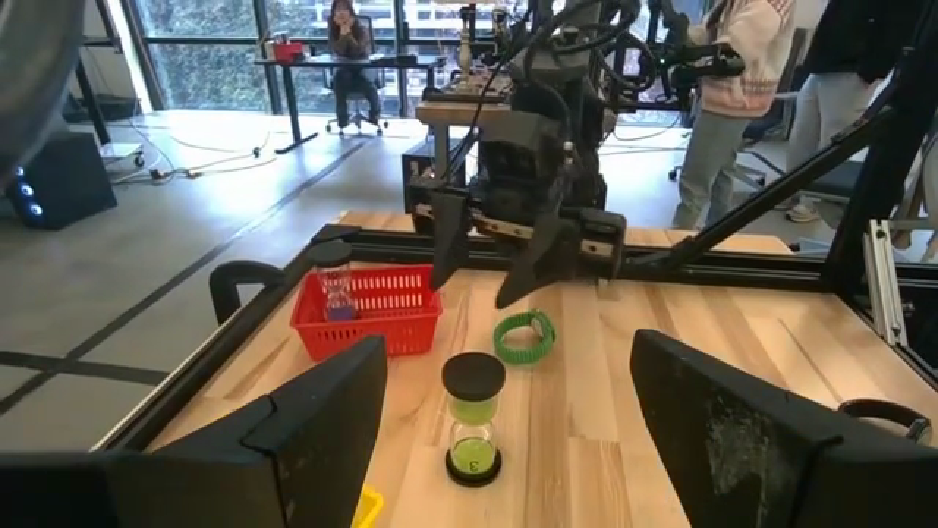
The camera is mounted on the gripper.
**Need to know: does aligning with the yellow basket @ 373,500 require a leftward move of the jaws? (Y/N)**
Y

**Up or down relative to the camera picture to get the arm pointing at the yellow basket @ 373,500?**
down

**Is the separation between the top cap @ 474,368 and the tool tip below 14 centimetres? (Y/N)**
N

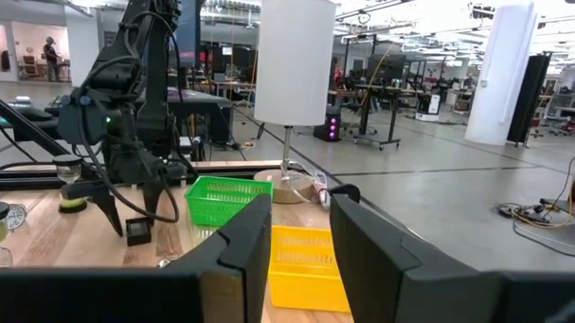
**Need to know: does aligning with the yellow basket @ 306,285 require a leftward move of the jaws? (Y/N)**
N

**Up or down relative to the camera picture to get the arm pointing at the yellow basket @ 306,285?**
down

